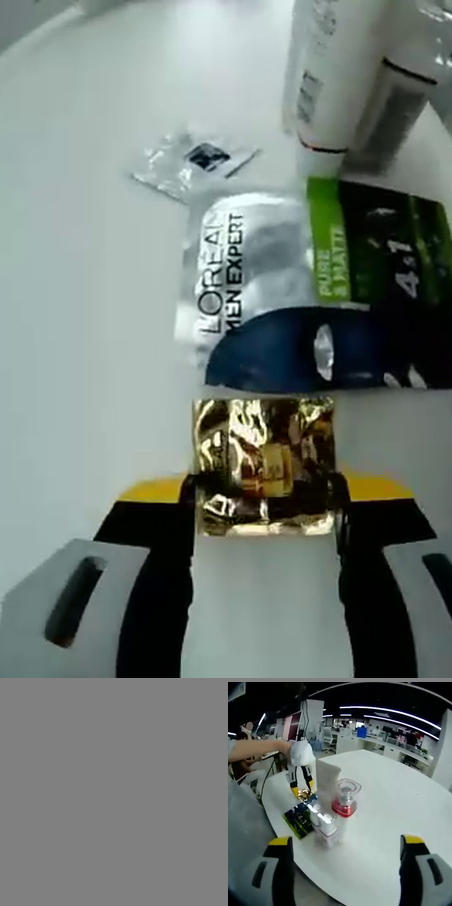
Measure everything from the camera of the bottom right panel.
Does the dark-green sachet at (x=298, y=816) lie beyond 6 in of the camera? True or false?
True.
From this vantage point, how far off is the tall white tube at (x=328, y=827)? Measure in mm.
About 157 mm from the camera.
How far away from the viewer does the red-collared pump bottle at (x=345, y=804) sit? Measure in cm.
Close to 15.4 cm.
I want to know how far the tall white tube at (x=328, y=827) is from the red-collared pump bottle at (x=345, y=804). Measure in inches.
~2.0 in
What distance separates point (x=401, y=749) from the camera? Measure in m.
About 2.159 m.
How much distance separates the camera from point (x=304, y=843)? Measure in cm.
It's about 21.9 cm away.
